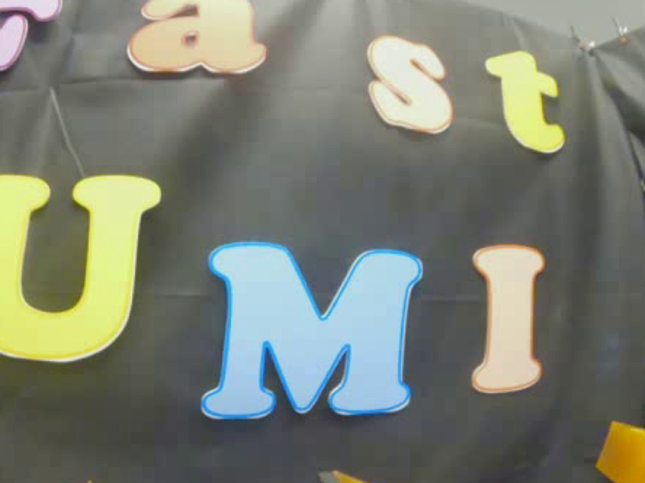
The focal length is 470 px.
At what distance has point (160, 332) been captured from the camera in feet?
1.874

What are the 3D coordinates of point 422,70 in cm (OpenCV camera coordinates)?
(18.0, -32.0, 71.9)

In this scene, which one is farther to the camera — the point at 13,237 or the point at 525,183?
the point at 525,183

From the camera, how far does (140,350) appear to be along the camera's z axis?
0.560 metres

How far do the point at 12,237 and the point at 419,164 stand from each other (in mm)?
588

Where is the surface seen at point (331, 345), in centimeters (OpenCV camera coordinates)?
(1.6, 15.5, 60.3)

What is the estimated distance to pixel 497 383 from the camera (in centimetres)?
61.5

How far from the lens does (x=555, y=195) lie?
66.9cm

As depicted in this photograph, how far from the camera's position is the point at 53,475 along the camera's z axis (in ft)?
1.647

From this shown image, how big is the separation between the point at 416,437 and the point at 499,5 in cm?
91.2

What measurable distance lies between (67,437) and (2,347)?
174 mm

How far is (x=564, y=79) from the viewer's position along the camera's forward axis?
71.6 cm

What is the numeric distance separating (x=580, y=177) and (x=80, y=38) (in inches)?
31.93

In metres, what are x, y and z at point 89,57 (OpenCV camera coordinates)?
(-0.323, -0.323, 0.578)

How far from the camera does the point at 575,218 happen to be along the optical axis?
66.0 centimetres

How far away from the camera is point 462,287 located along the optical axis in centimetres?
64.8

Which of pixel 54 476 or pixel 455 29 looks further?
pixel 455 29

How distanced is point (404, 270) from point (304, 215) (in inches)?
6.42

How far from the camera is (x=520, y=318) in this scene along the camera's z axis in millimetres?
635

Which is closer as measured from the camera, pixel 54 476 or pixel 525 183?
pixel 54 476

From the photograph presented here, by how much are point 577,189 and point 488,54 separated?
30.3 cm
